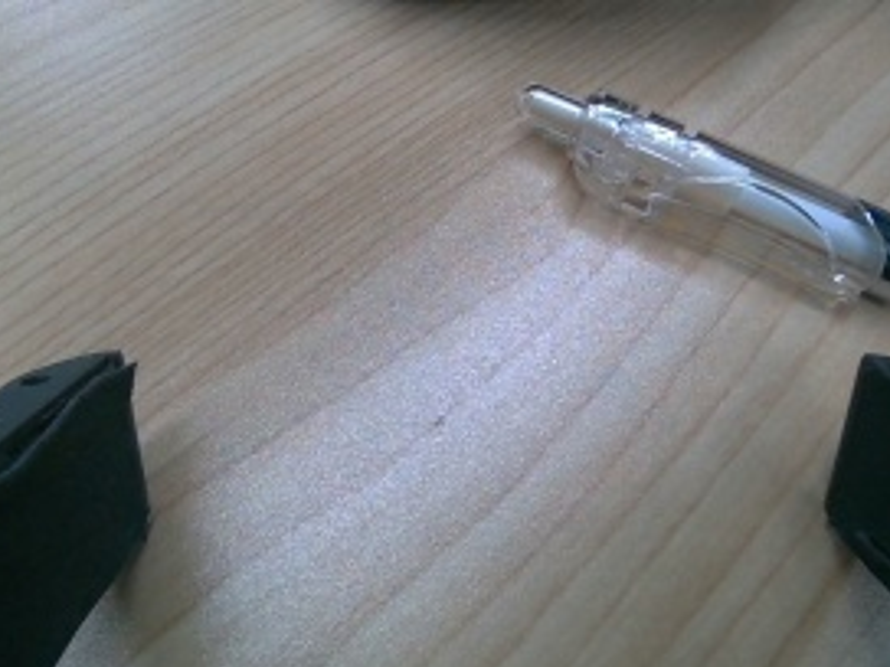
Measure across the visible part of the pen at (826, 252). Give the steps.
True size ~ 1.4 cm
Edge pixels: (812, 288), (850, 198)
Size in the image = sqrt((850 - 812)**2 + (288 - 198)**2) = 98 px
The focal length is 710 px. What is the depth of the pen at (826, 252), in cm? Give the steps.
Distance = focal length * true size / size in the image = 710 * 1.4 / 98 = 10.1 cm
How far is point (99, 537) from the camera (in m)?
0.074
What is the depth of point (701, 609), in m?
0.091
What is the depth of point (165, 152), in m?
0.119
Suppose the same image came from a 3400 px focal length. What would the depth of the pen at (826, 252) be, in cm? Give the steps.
Distance = focal length * true size / size in the image = 3400 * 1.4 / 98 = 48.6 cm
